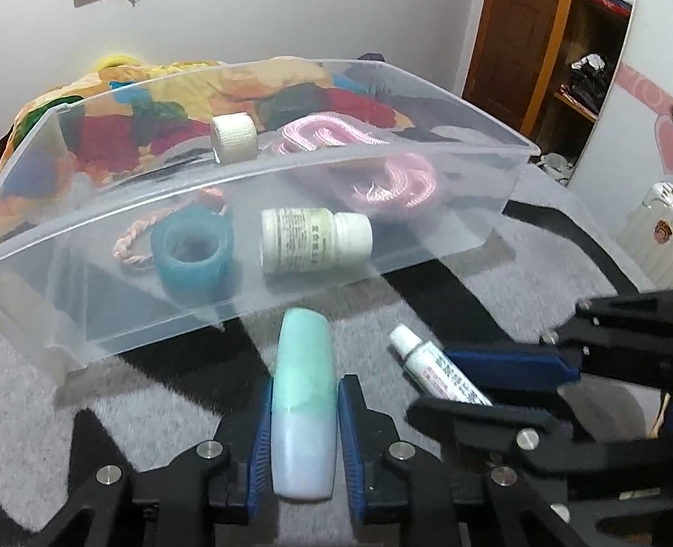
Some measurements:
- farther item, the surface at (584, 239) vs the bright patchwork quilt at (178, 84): the surface at (584, 239)
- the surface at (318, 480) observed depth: 92 mm
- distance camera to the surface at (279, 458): 92 mm
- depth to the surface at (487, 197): 162 mm
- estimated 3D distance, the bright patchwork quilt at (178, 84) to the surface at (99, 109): 56 mm
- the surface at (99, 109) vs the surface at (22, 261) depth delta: 92 mm
